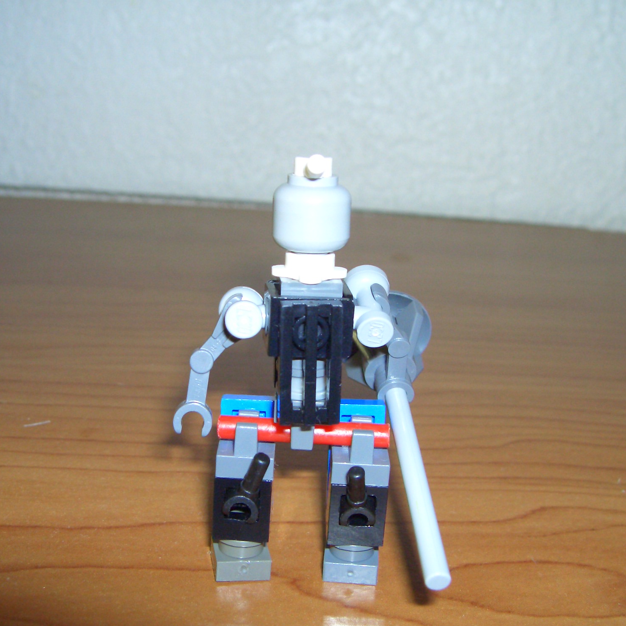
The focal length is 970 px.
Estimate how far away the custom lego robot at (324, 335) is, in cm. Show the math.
Opposite edges: (296, 157), (327, 581)
True size ≈ 6.0 cm
Size in pixels = √((327 - 296)² + (581 - 157)²) = 425 px
Distance from the camera = focal length × true size / size in pixels = 970 × 6.0 / 425 = 13.7 cm
